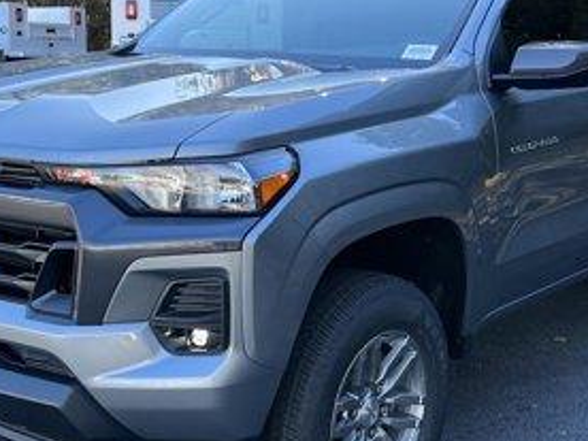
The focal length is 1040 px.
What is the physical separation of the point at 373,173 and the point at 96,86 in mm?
942

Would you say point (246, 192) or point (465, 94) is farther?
point (465, 94)

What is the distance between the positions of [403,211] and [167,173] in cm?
80

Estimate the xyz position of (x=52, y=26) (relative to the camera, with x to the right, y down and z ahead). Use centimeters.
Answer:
(-447, -359, 1901)

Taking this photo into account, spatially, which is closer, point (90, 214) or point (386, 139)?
point (90, 214)

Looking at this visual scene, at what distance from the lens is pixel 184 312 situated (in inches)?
104

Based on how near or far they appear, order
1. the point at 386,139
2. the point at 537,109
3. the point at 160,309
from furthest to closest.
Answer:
the point at 537,109 → the point at 386,139 → the point at 160,309

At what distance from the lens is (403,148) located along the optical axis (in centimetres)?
313

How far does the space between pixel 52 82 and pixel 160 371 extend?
1224 millimetres

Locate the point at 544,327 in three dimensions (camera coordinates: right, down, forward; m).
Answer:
(1.28, 0.54, 5.35)

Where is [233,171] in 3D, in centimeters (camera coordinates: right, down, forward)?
(-16, -13, 265)

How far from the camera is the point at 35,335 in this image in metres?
2.64

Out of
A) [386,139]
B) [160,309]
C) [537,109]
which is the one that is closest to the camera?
[160,309]

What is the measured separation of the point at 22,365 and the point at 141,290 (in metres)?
0.42

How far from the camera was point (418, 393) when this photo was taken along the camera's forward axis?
336cm

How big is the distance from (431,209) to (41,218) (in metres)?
1.20

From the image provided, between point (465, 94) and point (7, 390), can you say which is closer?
point (7, 390)

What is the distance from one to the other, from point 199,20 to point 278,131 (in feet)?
5.99

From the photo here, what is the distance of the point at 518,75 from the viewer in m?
3.52

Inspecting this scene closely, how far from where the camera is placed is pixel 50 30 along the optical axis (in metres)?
19.0

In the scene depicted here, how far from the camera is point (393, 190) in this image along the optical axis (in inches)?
121

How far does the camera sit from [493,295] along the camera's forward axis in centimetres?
368

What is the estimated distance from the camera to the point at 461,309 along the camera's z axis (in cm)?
356
